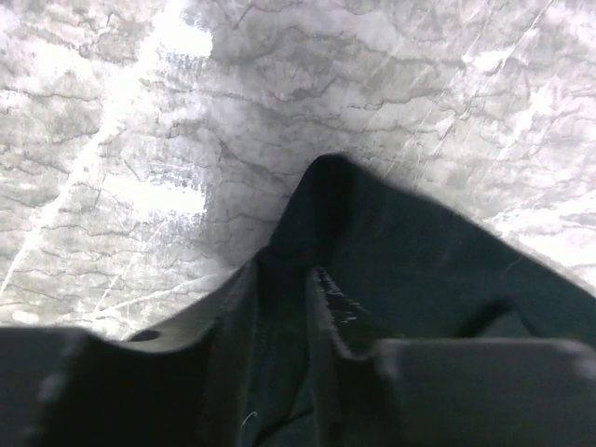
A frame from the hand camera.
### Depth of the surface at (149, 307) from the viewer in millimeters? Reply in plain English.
In this image, the depth of the surface at (149, 307) is roughly 158 mm.

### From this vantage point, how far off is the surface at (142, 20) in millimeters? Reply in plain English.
The distance between the lens and the surface at (142, 20) is 112 mm.

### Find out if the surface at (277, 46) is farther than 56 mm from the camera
yes

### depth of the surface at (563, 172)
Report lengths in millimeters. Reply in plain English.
The surface at (563, 172) sits 150 mm from the camera.

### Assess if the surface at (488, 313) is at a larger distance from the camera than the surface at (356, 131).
yes

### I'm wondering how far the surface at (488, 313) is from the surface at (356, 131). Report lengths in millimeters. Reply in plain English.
A string stretched from the surface at (356, 131) to the surface at (488, 313) would measure 115 mm.

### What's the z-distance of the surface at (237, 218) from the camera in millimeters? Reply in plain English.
Relative to the camera, the surface at (237, 218) sits at a depth of 144 mm.

